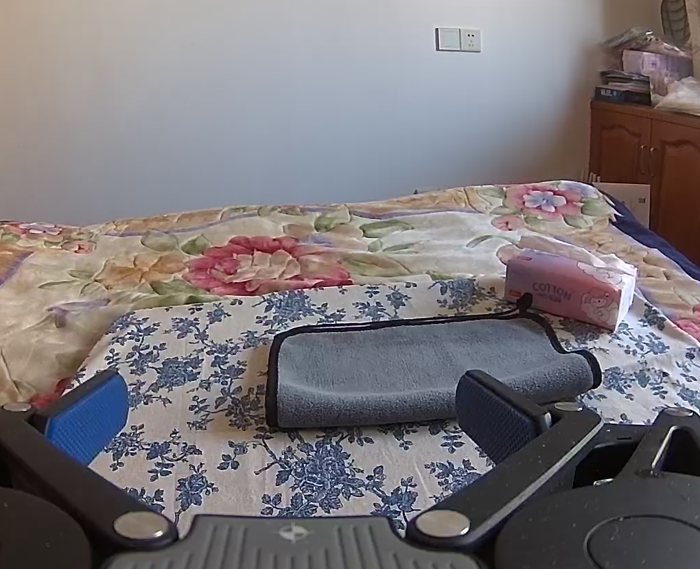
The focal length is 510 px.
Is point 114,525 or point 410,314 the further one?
point 410,314

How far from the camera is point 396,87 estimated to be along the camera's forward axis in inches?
67.83

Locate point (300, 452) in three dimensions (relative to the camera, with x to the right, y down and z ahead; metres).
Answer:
(-0.036, 0.130, 0.381)

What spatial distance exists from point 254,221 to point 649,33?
160.2 cm

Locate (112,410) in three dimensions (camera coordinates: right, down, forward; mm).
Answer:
(-64, 35, 125)

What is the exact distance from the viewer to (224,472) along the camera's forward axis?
357mm

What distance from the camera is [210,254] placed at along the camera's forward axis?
0.876m

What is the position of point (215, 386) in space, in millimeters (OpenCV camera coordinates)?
(-125, 98, 467)

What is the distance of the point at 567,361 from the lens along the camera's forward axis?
0.429m

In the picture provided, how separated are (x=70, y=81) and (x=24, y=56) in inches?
8.81

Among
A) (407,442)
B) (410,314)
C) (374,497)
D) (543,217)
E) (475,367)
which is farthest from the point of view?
(543,217)

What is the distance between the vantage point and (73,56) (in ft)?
4.908

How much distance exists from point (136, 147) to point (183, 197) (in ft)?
0.825

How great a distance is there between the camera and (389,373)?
18.71 inches

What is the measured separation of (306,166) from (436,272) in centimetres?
111.6

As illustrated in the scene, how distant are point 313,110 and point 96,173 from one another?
32.61 inches

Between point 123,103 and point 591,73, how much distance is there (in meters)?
1.809

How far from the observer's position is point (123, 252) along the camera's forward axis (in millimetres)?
878

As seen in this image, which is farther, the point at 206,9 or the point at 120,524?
the point at 206,9

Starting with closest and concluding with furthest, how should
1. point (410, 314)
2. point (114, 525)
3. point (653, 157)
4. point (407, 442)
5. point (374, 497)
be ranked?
point (114, 525) < point (374, 497) < point (407, 442) < point (410, 314) < point (653, 157)

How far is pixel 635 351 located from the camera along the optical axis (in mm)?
506

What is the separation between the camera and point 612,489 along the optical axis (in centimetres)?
6.6

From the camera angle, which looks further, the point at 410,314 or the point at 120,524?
the point at 410,314
